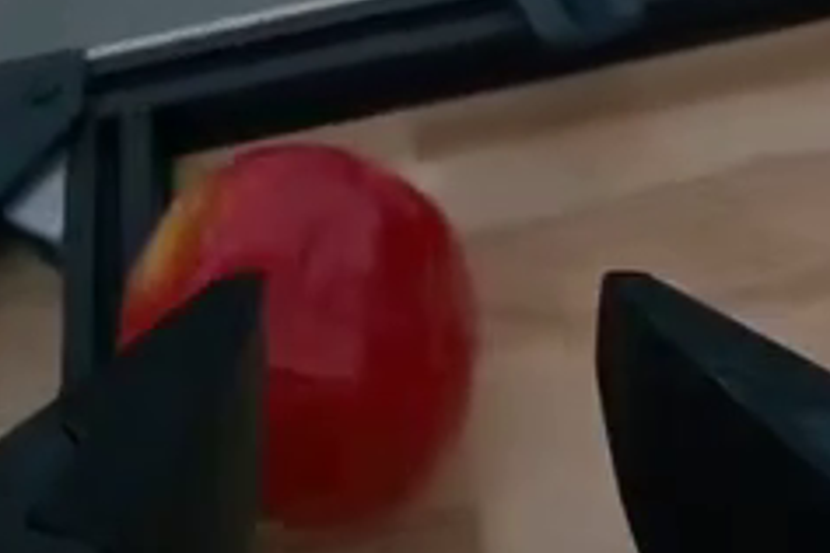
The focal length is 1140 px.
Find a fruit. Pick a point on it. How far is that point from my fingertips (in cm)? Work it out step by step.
Where the fingertips would meet: pixel (454, 331), depth ≈ 11.0 cm
Fruit: pixel (295, 215), depth ≈ 18.9 cm
Ahead = object depth - fingertip depth = 18.9 - 11.0 = 7.9 cm
Right of the fingertips ≈ -1.9 cm
Down from the fingertips ≈ -0.5 cm
Straight-line distance = √(ahead² + right² + down²) = √(7.9² + (-1.9)² + (-0.5)²) = 8.1 cm
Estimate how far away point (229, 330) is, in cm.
9.1
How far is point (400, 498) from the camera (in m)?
0.196
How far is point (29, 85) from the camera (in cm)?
26.6
